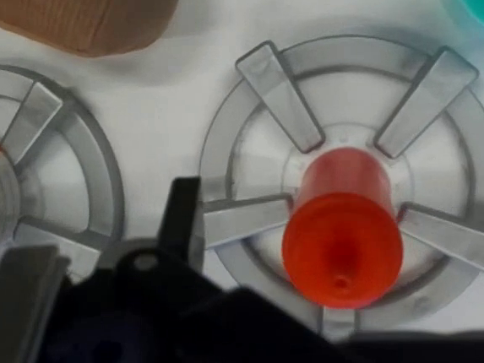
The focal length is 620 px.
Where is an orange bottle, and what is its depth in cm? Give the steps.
Pixel: (343, 235)
Edges: (286, 227), (398, 227)
Span in the image = 398 - 286 = 112 px
Real span ~ 3.2 cm
Depth = focal length * real span / span in the image = 620 * 3.2 / 112 = 17.7 cm
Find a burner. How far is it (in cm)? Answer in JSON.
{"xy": [317, 94], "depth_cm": 27.1}
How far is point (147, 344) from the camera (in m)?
0.100
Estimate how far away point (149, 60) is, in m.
0.286
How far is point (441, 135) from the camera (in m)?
0.265
